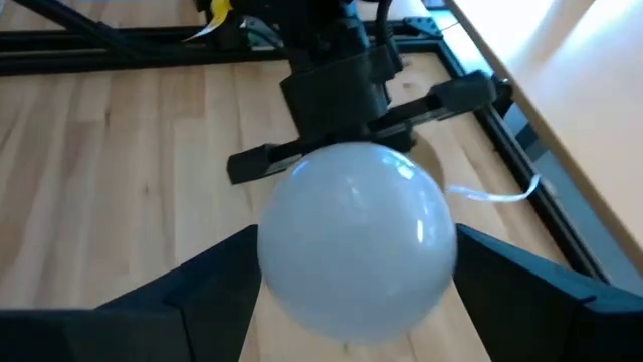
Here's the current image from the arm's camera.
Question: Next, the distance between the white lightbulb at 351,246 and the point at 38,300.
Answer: approximately 37.0 centimeters

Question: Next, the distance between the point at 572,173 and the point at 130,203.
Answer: approximately 64.1 centimeters

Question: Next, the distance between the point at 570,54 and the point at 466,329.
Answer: approximately 67.3 centimeters

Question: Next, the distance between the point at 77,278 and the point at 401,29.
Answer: approximately 60.9 centimeters

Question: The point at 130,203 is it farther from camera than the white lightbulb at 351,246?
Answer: yes

